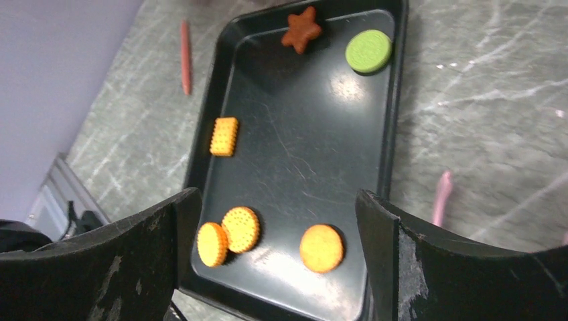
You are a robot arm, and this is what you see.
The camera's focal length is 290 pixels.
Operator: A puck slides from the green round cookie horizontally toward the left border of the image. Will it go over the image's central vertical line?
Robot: Yes.
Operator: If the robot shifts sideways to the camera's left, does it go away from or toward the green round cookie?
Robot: Away from.
